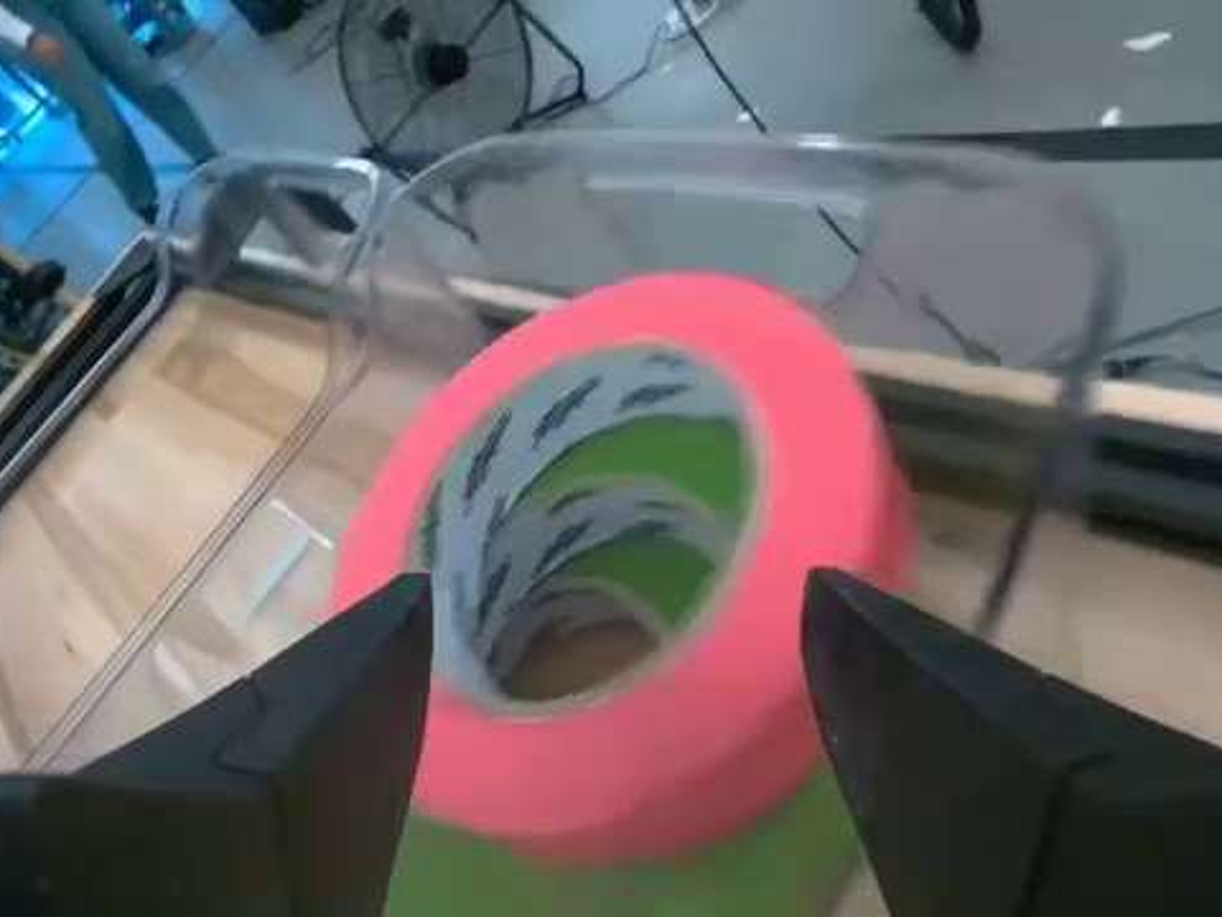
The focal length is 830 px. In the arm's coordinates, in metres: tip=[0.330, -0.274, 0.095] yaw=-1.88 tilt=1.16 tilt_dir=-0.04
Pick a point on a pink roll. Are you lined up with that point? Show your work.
Pink roll: at (630, 571)
Going straight down, the gripper lands at: (722, 698)
Gap right in the image ≈ -0.032 m
Gap up in the image ≈ 0.058 m
Image right, in the arm's axes = (cos(yaw), sin(yaw)) = (cos(-1.88), sin(-1.88)) = (-0.304, -0.953)
Image up, in the arm's axes = (-sin(yaw), cos(yaw)) = (0.953, -0.304)
Move = gap right · image right + gap up · image up = -0.032 · (-0.304, -0.953) + 0.058 · (0.953, -0.304) = (0.065, 0.013) m
Goal = tip + move = (0.330, -0.274) + (0.065, 0.013) = (0.395, -0.261) m
Length of the move = √(0.065² + 0.013²) = 0.066 m
Lined up (within 0.02 m)? 0.066 ≥ 0.02, so no
